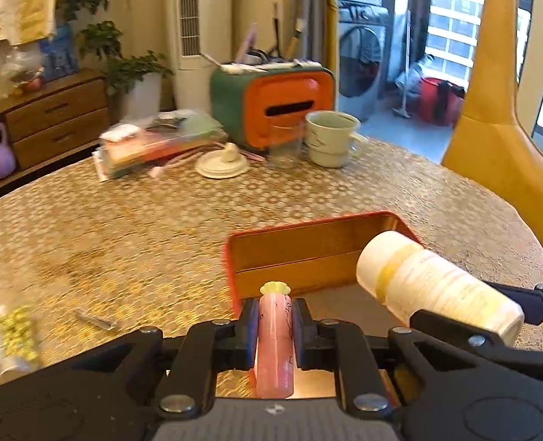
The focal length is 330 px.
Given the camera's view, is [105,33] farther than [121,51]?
No

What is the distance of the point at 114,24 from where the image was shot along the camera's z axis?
1331 millimetres

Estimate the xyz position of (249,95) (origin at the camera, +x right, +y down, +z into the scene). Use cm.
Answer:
(-3.4, -19.1, 48.0)

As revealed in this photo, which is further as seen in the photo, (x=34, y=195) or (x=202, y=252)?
(x=34, y=195)

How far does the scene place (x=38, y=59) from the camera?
1145 mm

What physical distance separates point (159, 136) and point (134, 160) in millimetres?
57

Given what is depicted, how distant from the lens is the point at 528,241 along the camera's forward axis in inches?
15.45

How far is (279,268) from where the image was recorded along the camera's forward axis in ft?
1.120

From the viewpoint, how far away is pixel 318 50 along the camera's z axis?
1365mm

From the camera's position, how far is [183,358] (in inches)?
2.95

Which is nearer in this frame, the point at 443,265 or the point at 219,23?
the point at 443,265

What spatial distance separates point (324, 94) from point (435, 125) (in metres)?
2.142

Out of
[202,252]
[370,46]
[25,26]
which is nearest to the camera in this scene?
[202,252]

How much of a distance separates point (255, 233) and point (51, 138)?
56.38 inches

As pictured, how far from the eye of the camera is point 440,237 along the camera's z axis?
0.400 m

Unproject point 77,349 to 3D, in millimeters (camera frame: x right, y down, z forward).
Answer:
(-189, 124, 263)

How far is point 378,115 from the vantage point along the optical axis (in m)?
2.310

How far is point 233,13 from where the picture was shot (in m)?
1.572

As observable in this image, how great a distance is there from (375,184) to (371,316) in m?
0.256

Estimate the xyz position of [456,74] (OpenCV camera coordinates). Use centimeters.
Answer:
(158.8, -126.6, 232.4)

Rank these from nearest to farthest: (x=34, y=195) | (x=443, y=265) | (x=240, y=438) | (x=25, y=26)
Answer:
(x=240, y=438) < (x=443, y=265) < (x=34, y=195) < (x=25, y=26)

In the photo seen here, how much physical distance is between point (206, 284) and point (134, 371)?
0.276 metres

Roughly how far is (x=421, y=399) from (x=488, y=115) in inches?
39.02
